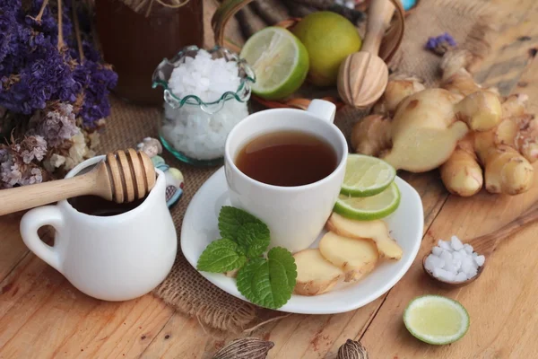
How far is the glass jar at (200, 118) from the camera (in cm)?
63.0
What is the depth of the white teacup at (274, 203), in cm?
54.5
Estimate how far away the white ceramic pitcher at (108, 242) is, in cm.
52.5
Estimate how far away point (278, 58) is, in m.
0.68
